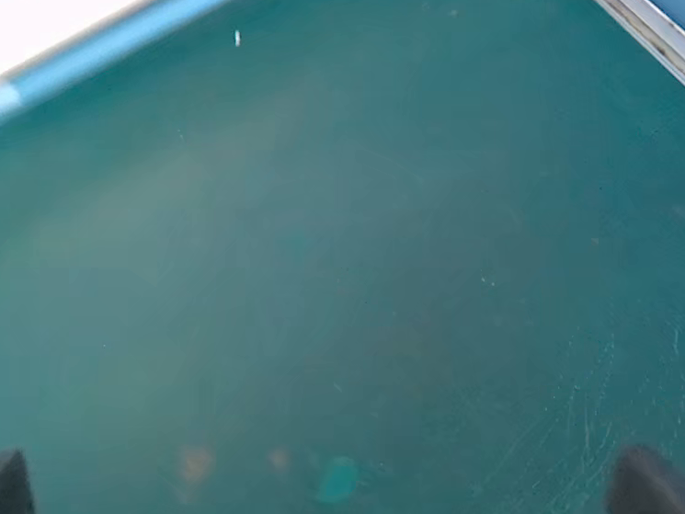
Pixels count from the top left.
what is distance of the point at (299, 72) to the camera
39 cm, roughly.

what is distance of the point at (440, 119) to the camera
35 cm, roughly.

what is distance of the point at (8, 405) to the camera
35 cm, roughly.

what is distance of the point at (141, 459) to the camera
32 cm, roughly.

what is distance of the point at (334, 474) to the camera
29 cm, roughly.

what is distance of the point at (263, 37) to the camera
41 cm, roughly.

